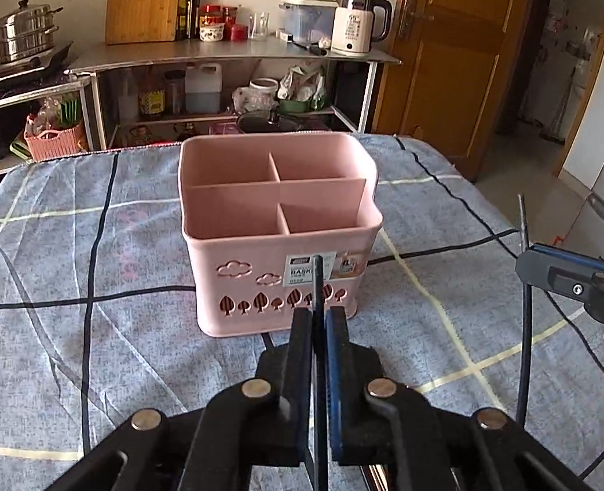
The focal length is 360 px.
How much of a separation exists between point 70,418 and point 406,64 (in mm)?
1556

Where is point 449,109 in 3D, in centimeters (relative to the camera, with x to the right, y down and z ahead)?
(71.8, -66.1, 154.8)

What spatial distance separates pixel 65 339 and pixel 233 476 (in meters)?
0.29

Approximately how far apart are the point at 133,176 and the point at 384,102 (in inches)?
48.88

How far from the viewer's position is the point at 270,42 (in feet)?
4.08

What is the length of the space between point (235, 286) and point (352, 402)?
0.653 feet

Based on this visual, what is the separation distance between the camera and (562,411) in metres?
0.25

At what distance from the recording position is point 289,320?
1.016ft

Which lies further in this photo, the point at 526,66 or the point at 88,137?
the point at 526,66

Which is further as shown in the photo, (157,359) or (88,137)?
(88,137)

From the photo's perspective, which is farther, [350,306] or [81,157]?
[81,157]

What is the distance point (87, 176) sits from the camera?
0.45 m

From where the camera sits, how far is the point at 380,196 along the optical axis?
482 mm

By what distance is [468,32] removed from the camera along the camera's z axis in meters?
1.28

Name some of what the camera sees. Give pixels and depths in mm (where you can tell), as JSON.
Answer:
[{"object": "pink four-compartment plastic basket", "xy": [280, 232]}, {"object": "blue checked tablecloth", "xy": [31, 290], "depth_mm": 291}]

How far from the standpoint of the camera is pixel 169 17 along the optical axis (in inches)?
44.98

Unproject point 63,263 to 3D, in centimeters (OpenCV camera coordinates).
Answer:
(-25.9, 2.3, 32.5)

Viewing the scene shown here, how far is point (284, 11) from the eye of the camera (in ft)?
4.07
